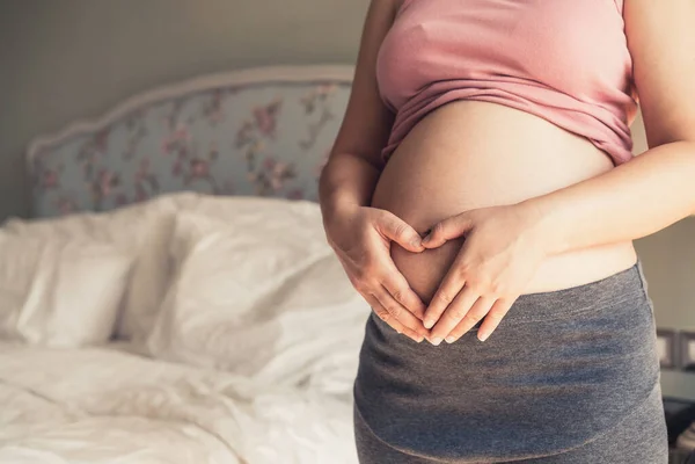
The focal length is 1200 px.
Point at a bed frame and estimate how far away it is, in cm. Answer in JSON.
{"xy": [196, 142], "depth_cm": 447.3}
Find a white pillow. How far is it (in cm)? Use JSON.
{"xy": [261, 298], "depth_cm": 347.7}
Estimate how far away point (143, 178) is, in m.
4.684
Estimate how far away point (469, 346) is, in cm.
195.2
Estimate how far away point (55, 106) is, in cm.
522.8
